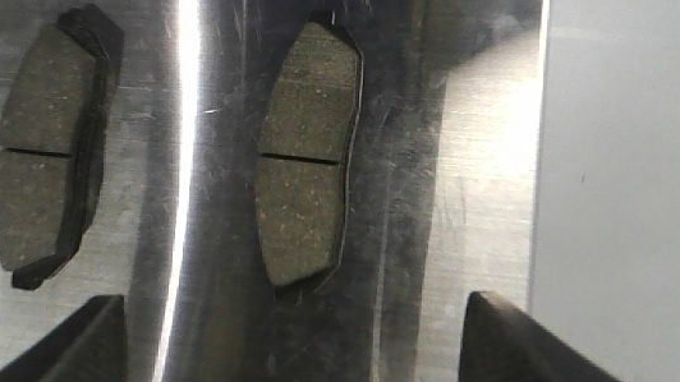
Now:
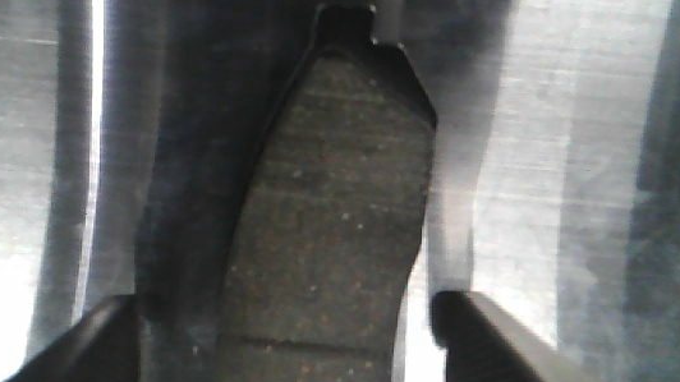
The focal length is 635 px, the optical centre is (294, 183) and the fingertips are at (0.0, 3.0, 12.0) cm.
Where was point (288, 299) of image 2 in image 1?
[291, 133]
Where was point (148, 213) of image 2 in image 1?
[229, 111]
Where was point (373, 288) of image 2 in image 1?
[331, 127]
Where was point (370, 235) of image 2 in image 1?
[329, 100]
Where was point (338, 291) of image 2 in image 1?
[314, 129]
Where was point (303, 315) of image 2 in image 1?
[298, 141]
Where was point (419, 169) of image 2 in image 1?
[350, 68]
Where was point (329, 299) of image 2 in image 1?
[310, 133]
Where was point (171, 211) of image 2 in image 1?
[240, 109]
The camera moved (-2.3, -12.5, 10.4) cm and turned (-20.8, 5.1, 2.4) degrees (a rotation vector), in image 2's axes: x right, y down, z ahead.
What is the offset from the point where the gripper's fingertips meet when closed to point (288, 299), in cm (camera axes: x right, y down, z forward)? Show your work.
Match in image 1: (291, 133)
Lens distortion: small
Corrected for the turn = (291, 133) rotated by (20.8, -5.1, -2.4) degrees = (223, -117)
Parallax in y = -117 - 299 = -416 px
Pixels from centre = -117 - 183 = -300 px
Depth = (focal length × move down - pixels from centre × move ahead) / parallax = (635 × (-12.5) - (-300) × 10.4) / (-416) = (-7937.5 - (-3120)) / (-416) = -4817.5 / (-416) = 11.6 cm
Right of the camera = (x - centre x) × depth / focal length = (288 - 294) × 11.6 / 635 = -0.1 cm
Down from the camera = (y - centre y) × depth / focal length = (299 - 183) × 11.6 / 635 = 2.1 cm
From the fingertips = (right, down, depth) - fingertips = (-0.1, 2.1, 11.6) - (0.0, 3.0, 12.0) = (-0.1, -0.9, -0.4) cm
Between the fingers? yes
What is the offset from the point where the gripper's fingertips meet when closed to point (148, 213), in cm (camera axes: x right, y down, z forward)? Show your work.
Match in image 1: (229, 111)
Lens distortion: small
Corrected for the turn = (229, 111) rotated by (20.8, -5.1, -2.4) degrees = (151, -143)
Parallax in y = -143 - 213 = -356 px
Pixels from centre = -143 - 183 = -326 px
Depth = (focal length × move down - pixels from centre × move ahead) / parallax = (635 × (-12.5) - (-326) × 10.4) / (-356) = (-7937.5 - (-3390.4)) / (-356) = -4547.1 / (-356) = 12.8 cm
Right of the camera = (x - centre x) × depth / focal length = (148 - 294) × 12.8 / 635 = -2.9 cm
Down from the camera = (y - centre y) × depth / focal length = (213 - 183) × 12.8 / 635 = 0.6 cm
From the fingertips = (right, down, depth) - fingertips = (-2.9, 0.6, 12.8) - (0.0, 3.0, 12.0) = (-2.9, -2.4, 0.8) cm
Between the fingers? no
